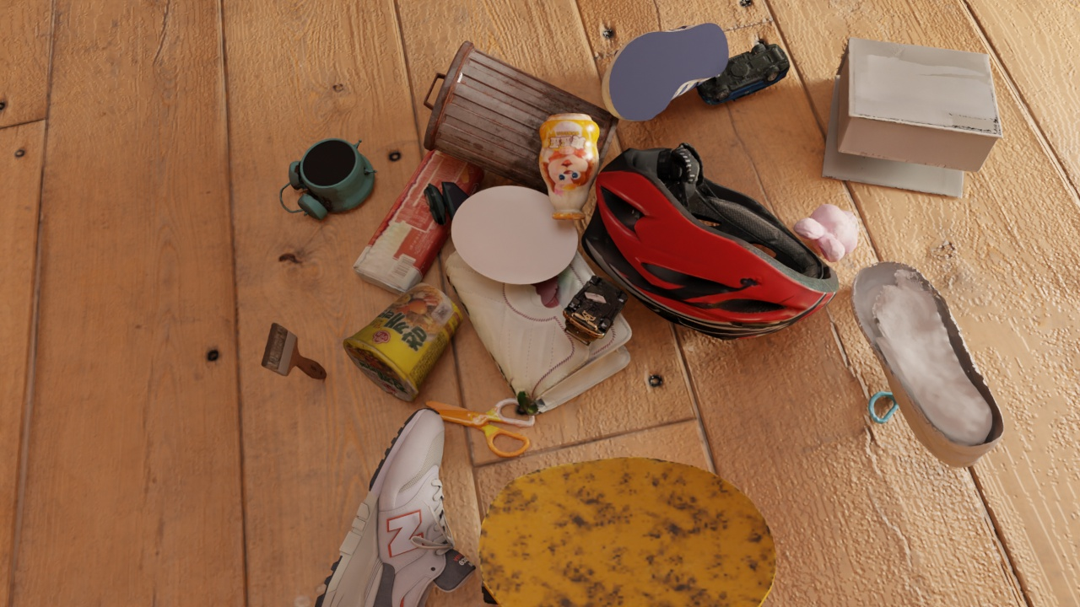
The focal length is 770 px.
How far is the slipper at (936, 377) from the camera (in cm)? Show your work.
Opposite edges: (876, 262), (975, 462)
Actual span parallel to the image plane ≈ 23.0 cm
Span in the image = √((975 − 876)² + (462 − 262)²) = 223 px
Distance = focal length × actual span ÷ span in the image = 770 × 23.0 ÷ 223 = 79.4 cm
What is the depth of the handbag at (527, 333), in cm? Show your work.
Opposite edges: (453, 250), (540, 413)
Actual span parallel to the image plane ≈ 20.3 cm
Span in the image = √((540 − 453)² + (413 − 250)²) = 185 px
Distance = focal length × actual span ÷ span in the image = 770 × 20.3 ÷ 185 = 84.5 cm
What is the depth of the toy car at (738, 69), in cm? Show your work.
Opposite edges: (701, 99), (785, 53)
Actual span parallel to the image plane ≈ 12.2 cm
Span in the image = √((785 − 701)² + (99 − 53)²) = 96 px
Distance = focal length × actual span ÷ span in the image = 770 × 12.2 ÷ 96 = 97.9 cm
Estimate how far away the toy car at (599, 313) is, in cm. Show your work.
Opposite edges: (611, 283), (572, 335)
Actual span parallel to the image plane ≈ 6.5 cm
Span in the image = √((611 − 572)² + (335 − 283)²) = 65 px
Distance = focal length × actual span ÷ span in the image = 770 × 6.5 ÷ 65 = 77.0 cm
